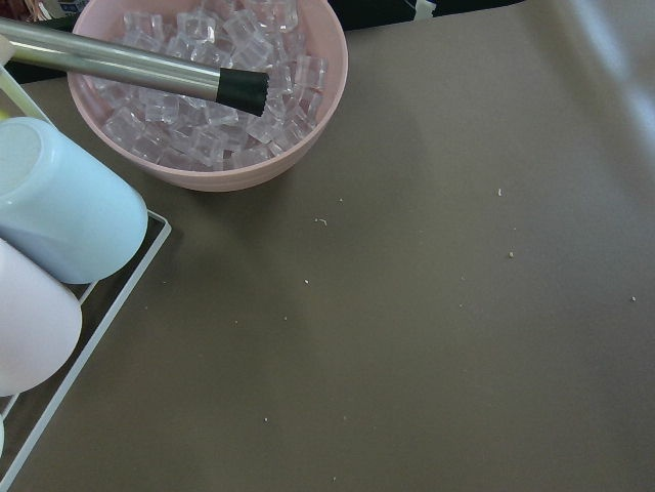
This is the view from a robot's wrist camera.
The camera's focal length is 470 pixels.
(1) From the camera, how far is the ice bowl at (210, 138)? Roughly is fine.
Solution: Somewhere near 0.37 m.
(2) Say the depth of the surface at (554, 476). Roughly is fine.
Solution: About 0.36 m from the camera.
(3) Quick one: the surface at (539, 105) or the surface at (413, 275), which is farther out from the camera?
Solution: Farther: the surface at (539, 105)
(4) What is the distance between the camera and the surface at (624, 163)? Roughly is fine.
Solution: About 0.46 m.
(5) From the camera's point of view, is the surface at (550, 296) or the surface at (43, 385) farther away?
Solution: The surface at (550, 296) lies farther out.
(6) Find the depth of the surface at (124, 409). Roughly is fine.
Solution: Roughly 0.35 m from the viewpoint.
